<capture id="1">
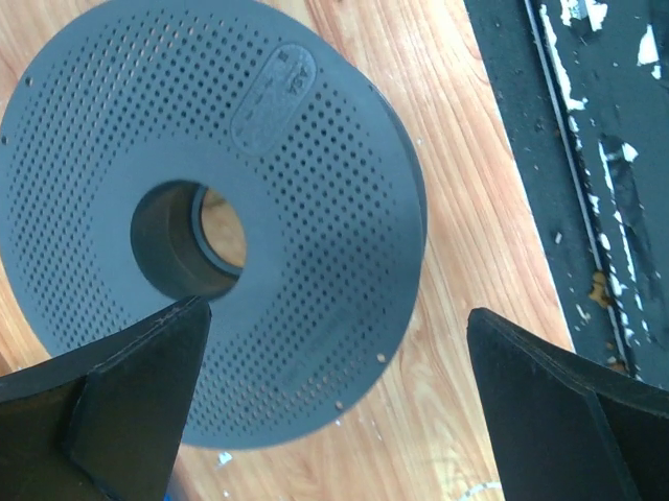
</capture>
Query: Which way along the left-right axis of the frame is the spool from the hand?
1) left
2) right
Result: 1
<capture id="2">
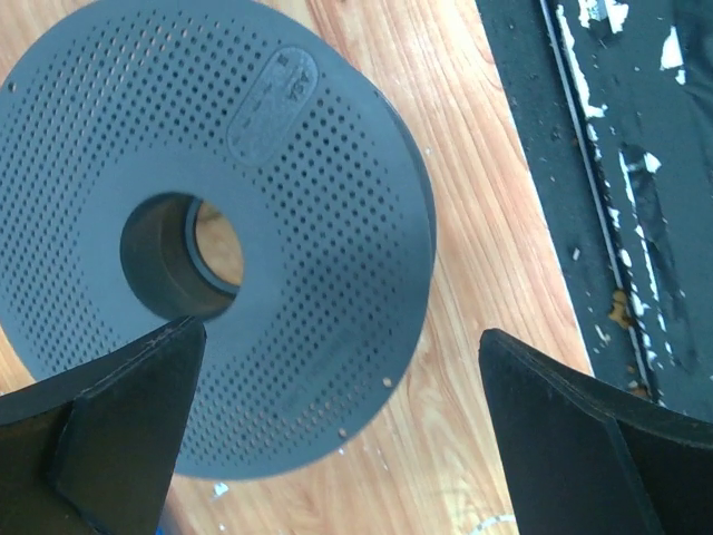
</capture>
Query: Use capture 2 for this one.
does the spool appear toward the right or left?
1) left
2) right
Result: 1
